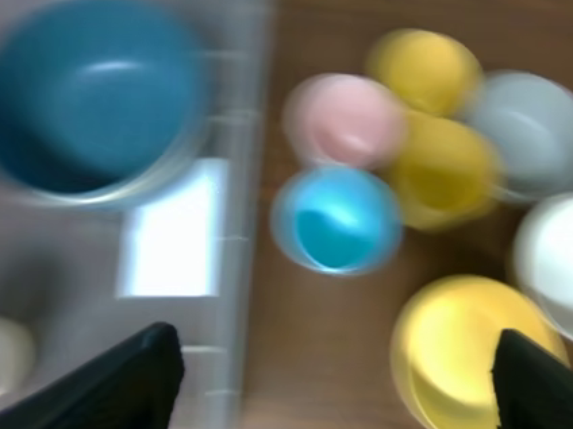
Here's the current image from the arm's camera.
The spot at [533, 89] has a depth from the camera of 0.375 m.
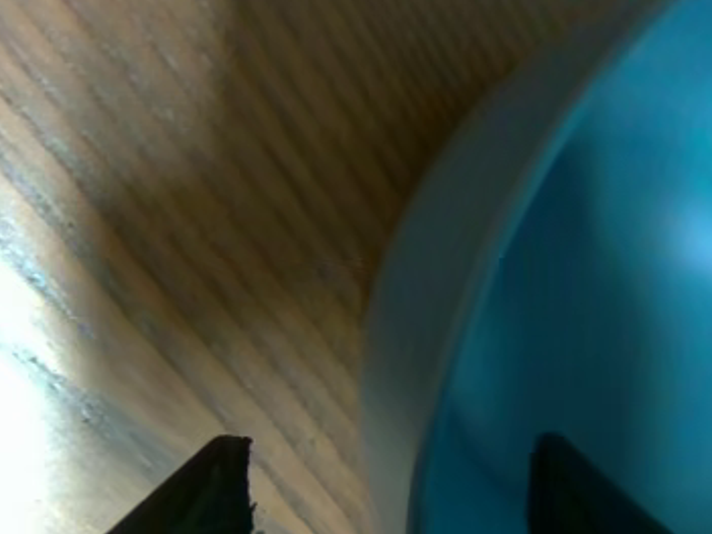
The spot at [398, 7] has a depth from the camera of 0.129 m.
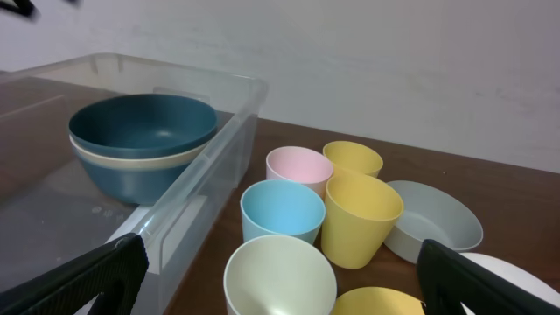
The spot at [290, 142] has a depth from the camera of 0.549 m.
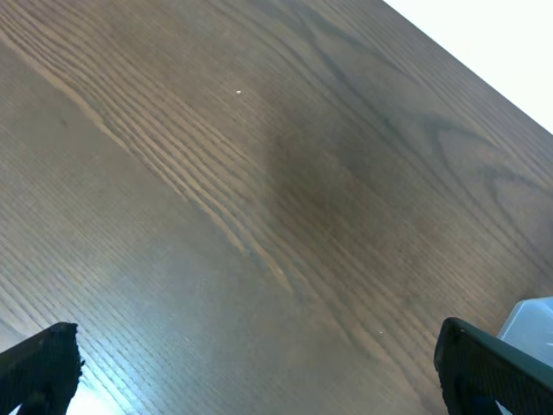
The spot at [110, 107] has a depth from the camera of 0.379 m.
